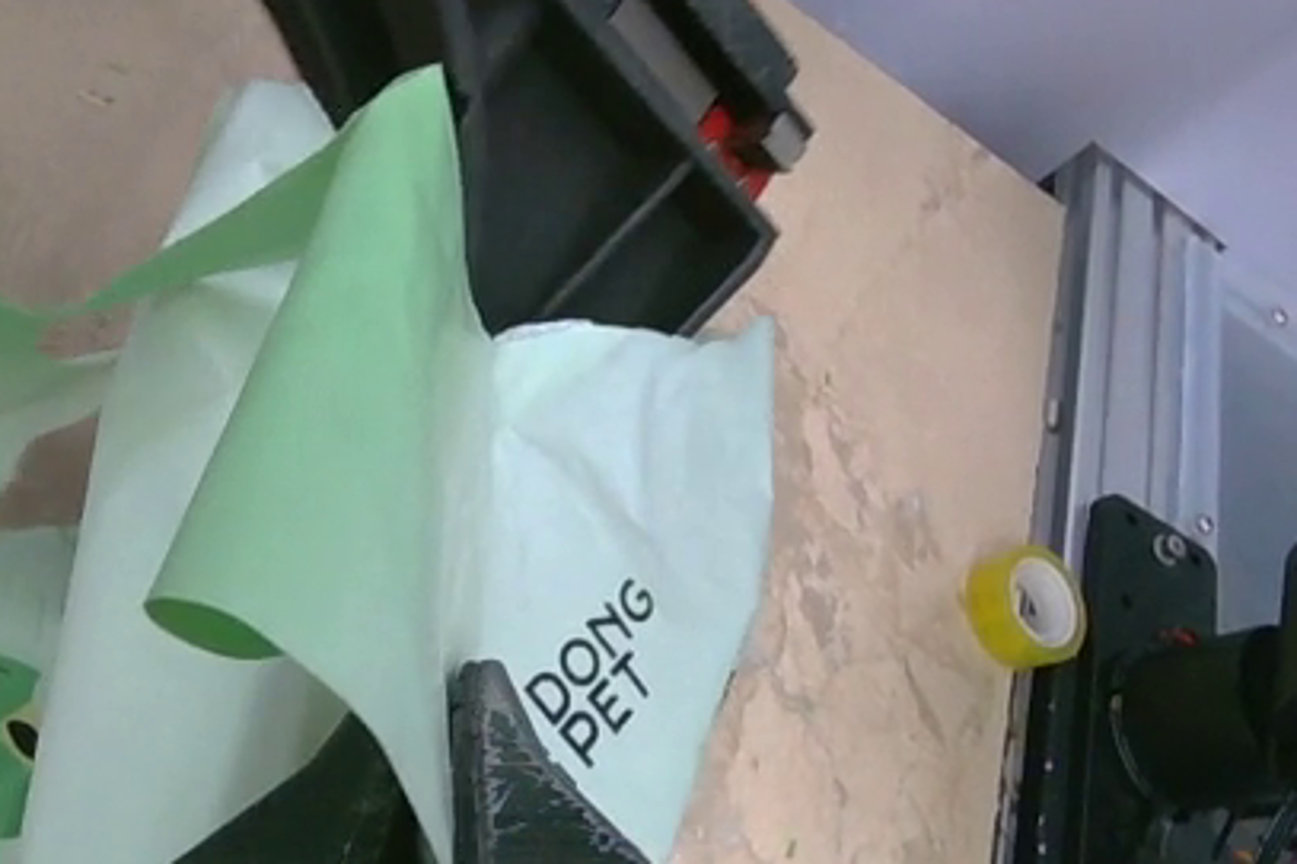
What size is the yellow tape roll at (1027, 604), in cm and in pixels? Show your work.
True size ≈ 4.5 cm
Edge pixels: (1007, 549), (1039, 663)
Apparent size = √((1039 − 1007)² + (663 − 549)²) = 118 px
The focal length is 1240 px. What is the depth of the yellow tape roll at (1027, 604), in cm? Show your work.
Distance = focal length × true size ÷ apparent size = 1240 × 4.5 ÷ 118 = 47.3 cm
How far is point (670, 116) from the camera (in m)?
0.209
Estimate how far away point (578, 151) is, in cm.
21.4
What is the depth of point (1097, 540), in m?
0.521
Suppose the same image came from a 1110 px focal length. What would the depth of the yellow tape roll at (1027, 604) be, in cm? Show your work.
Distance = focal length × true size ÷ apparent size = 1110 × 4.5 ÷ 118 = 42.3 cm
